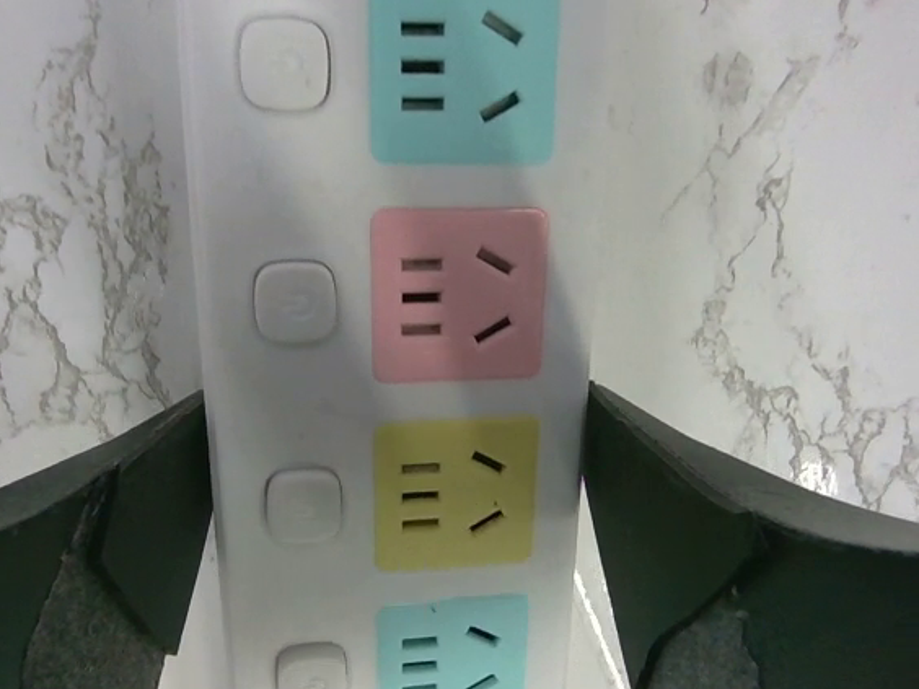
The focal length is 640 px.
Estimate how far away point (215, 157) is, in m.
0.108
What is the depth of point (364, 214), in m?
0.113
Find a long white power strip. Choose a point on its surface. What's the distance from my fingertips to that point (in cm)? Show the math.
Where the fingertips would meet: at (399, 405), depth ≈ 14.9 cm
Long white power strip: at (391, 103), depth ≈ 10.9 cm
Ahead = object depth - fingertip depth = 10.9 - 14.9 = -4.0 cm
Right of the fingertips ≈ -0.1 cm
Down from the fingertips ≈ -5.7 cm
Total distance = √(ahead² + right² + down²) = √((-4.0)² + (-0.1)² + (-5.7)²) = 7.0 cm
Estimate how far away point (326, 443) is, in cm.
12.2
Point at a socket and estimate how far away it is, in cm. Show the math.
Position in the image: (453, 478)
Opposite edges: (376, 495), (535, 492)
Size in the image = √((535 - 376)² + (495 - 492)²) = 159 px
True size ≈ 3.2 cm
Distance = focal length × true size / size in the image = 640 × 3.2 / 159 = 12.9 cm
